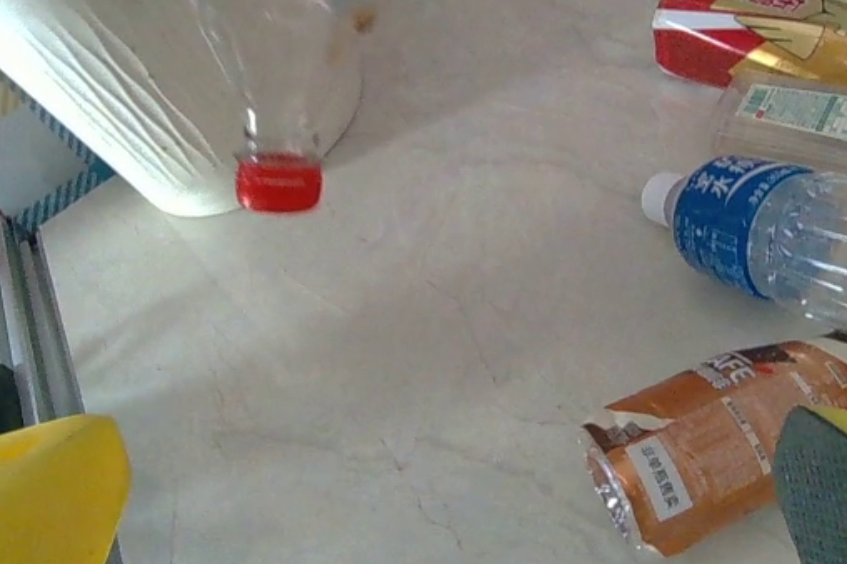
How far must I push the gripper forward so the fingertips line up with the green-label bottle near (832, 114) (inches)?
9.5 inches
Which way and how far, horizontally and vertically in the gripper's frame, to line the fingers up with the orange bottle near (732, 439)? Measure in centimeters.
right by 10.8 centimeters; down by 11.7 centimeters
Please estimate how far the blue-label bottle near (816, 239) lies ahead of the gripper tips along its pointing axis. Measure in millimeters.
169 millimeters
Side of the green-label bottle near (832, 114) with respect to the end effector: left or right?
right
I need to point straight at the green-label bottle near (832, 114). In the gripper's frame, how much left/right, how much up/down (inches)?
right by 7.6 inches; down by 1.3 inches
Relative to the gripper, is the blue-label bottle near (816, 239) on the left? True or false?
false
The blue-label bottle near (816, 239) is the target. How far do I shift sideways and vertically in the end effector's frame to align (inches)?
right by 6.1 inches; down by 2.5 inches
